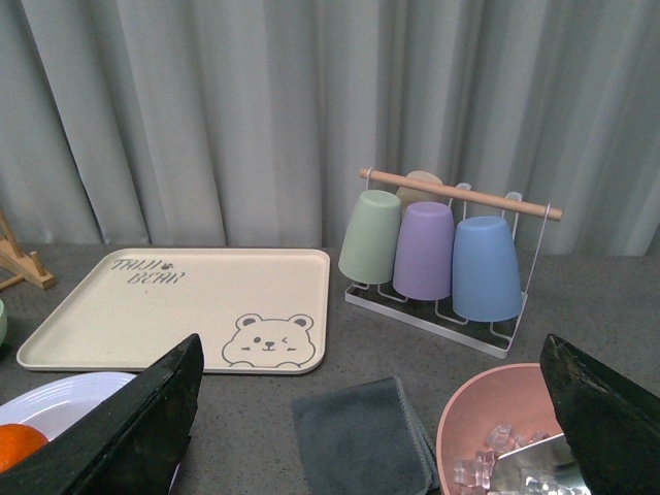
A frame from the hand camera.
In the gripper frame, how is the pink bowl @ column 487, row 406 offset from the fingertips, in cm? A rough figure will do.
13 centimeters to the right, 22 centimeters down and 17 centimeters forward
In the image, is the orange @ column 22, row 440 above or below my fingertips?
Below
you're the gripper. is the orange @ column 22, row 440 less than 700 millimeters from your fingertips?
Yep
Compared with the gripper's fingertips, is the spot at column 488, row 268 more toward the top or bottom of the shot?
Top
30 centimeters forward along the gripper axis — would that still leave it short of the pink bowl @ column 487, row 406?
Nope
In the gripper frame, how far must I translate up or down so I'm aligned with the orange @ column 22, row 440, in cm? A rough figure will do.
24 centimeters down
